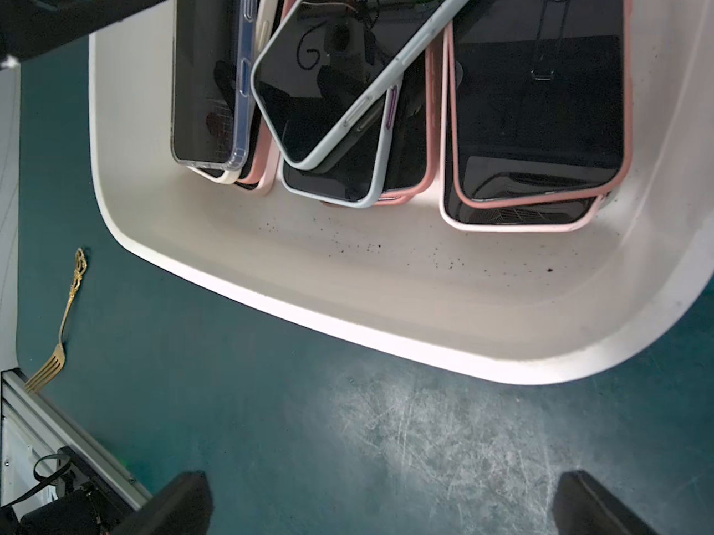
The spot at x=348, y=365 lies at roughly 26 cm from the camera.
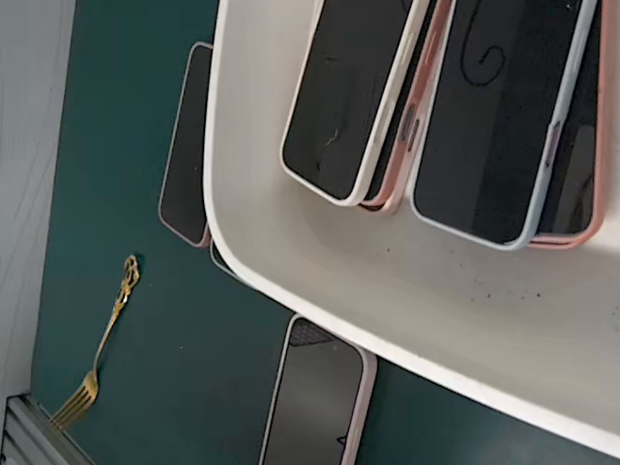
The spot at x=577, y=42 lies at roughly 28 cm from the camera.
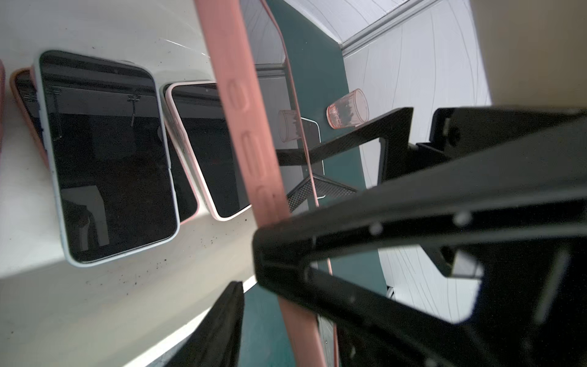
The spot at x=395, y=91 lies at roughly 58 cm from the camera.
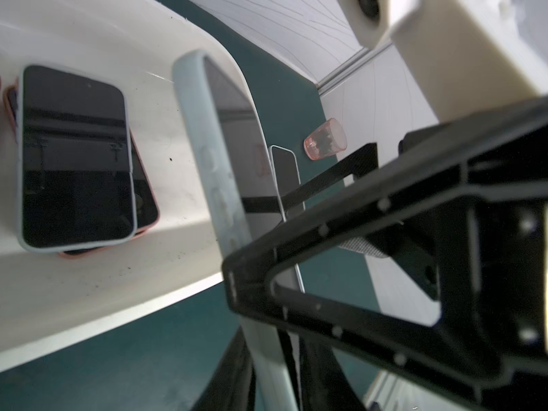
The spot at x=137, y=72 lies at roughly 28 cm from the camera.
